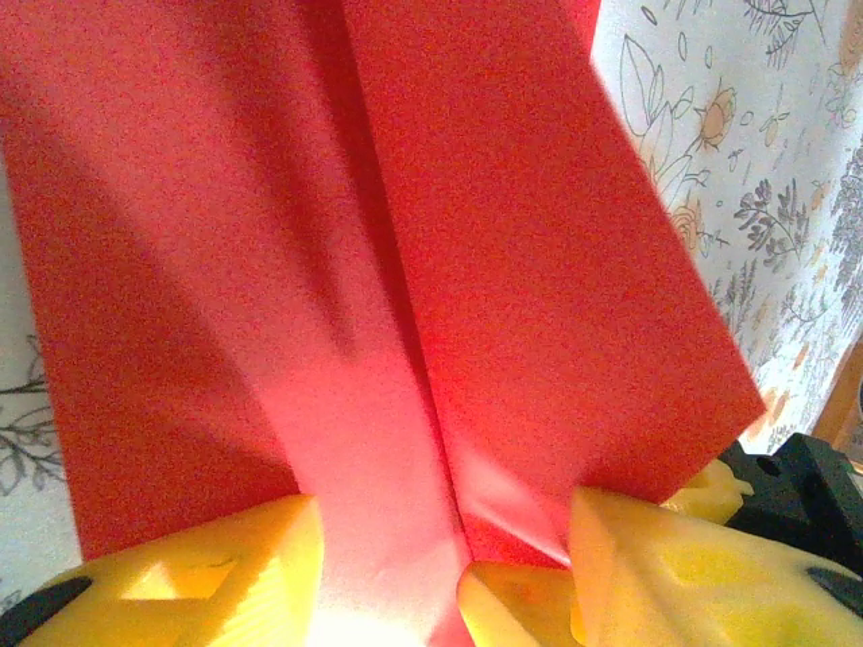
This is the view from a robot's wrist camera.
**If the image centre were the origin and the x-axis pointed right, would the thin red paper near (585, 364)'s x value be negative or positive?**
positive

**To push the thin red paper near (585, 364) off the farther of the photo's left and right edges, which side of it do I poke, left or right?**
right

